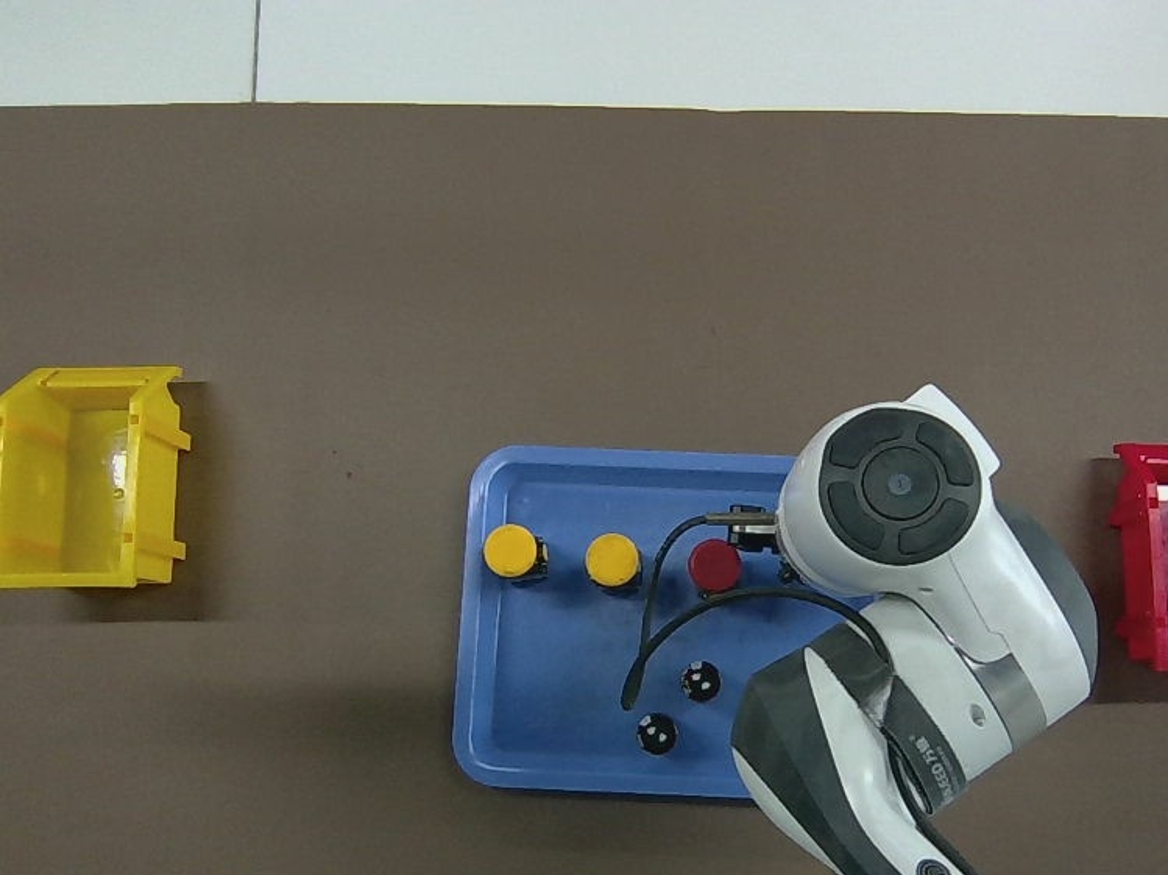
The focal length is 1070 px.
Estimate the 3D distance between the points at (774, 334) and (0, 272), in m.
0.643
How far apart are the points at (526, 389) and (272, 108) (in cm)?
32.1
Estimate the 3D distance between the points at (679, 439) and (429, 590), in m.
0.235
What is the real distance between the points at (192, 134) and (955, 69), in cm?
64.4
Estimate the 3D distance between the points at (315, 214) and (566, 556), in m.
0.357
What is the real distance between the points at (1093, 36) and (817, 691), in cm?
72.0
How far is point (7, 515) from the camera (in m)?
0.795
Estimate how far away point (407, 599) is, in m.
0.853
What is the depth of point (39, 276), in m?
0.884
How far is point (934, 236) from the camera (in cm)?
88.8
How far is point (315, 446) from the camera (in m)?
0.874
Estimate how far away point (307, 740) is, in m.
0.843
